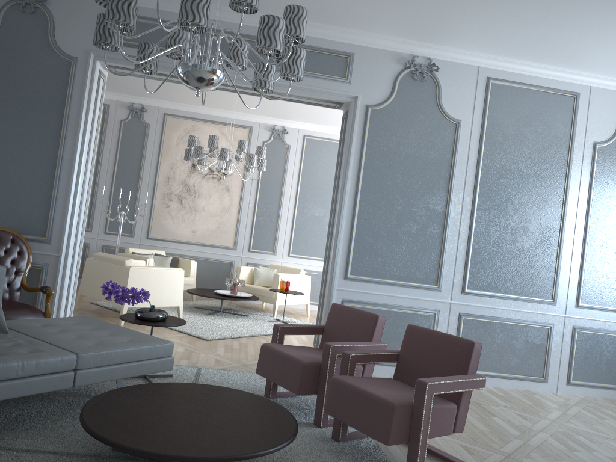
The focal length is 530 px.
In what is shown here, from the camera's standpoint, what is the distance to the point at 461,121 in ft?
14.7

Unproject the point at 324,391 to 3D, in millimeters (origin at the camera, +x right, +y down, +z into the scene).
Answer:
(90, 925, 2908)

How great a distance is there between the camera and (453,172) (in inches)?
175

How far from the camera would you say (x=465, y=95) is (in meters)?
4.49

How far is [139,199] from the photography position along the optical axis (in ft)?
25.2

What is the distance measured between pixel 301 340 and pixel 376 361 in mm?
2662

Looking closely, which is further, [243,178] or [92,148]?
[243,178]

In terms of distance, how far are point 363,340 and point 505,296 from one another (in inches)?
71.8

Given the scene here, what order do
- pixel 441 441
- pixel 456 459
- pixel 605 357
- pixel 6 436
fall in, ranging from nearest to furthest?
pixel 6 436, pixel 456 459, pixel 441 441, pixel 605 357

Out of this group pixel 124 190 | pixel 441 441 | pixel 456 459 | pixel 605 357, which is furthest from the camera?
pixel 124 190

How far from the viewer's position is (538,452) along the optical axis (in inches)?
118

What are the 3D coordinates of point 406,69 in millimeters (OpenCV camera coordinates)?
(818, -1258, 4408)

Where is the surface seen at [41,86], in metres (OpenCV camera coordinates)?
(-2.03, -1.03, 4.06)

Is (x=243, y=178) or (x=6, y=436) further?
(x=243, y=178)

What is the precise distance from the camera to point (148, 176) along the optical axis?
7691mm

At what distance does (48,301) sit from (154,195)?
163 inches

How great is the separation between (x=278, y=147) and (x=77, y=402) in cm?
557

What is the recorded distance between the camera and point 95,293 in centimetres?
535

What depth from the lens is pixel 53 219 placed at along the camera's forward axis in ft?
13.3

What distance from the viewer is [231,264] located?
782cm

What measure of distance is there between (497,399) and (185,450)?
9.68ft

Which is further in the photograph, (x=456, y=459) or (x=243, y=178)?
(x=243, y=178)

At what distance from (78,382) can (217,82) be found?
5.01 ft
